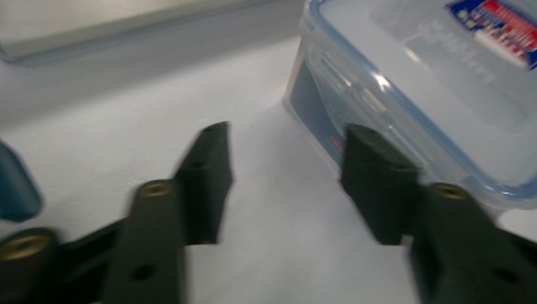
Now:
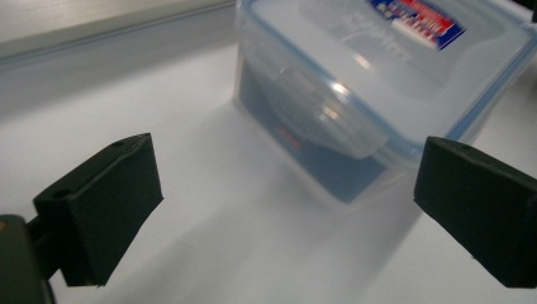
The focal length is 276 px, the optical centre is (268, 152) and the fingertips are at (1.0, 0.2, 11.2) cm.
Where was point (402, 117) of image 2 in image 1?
[483, 151]
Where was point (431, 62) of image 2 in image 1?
[518, 85]
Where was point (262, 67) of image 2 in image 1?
[327, 78]
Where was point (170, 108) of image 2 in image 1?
[220, 106]
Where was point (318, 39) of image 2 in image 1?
[392, 53]
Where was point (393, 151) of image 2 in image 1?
[470, 188]
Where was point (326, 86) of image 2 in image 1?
[399, 109]
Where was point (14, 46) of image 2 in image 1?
[78, 34]
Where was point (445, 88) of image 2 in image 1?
[531, 119]
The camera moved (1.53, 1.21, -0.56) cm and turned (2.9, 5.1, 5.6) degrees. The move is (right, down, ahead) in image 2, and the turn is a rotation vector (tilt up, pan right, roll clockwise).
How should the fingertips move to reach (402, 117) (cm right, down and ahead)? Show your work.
In image 1: (483, 151)
Lens distortion: small
Without the rotation = (483, 151) rotated by (-2.9, -5.1, -5.6) degrees = (446, 146)
Disparity in x = 446 - 402 = 44 px
Pixels from centre = 446 - 268 = 178 px
Depth = (focal length * move right - pixels from centre * move ahead) / disparity = (276 * 1.53 - 178 * (-0.56)) / 44 = (422.28 - (-99.68)) / 44 = 521.96 / 44 = 11.9 cm
Right of the camera = (x - centre x) * depth / focal length = (402 - 268) * 11.9 / 276 = 5.8 cm
Down from the camera = (y - centre y) * depth / focal length = (117 - 152) * 11.9 / 276 = -1.5 cm
Offset = (right, down, depth) - fingertips = (5.8, -1.5, 11.9) - (1.0, 0.2, 11.2) = (4.8, -1.7, 0.7) cm
Is that point where the fingertips would close? maybe
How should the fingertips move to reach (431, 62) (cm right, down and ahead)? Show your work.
In image 1: (518, 85)
Lens distortion: small
Without the rotation = (518, 85) rotated by (-2.9, -5.1, -5.6) degrees = (468, 83)
Disparity in x = 468 - 431 = 37 px
Pixels from centre = 468 - 268 = 200 px
Depth = (focal length * move right - pixels from centre * move ahead) / disparity = (276 * 1.53 - 200 * (-0.56)) / 37 = (422.28 - (-112)) / 37 = 534.28 / 37 = 14.4 cm
Right of the camera = (x - centre x) * depth / focal length = (431 - 268) * 14.4 / 276 = 8.5 cm
Down from the camera = (y - centre y) * depth / focal length = (62 - 152) * 14.4 / 276 = -4.7 cm
Offset = (right, down, depth) - fingertips = (8.5, -4.7, 14.4) - (1.0, 0.2, 11.2) = (7.5, -4.9, 3.2) cm
Is that point where the fingertips would close? no
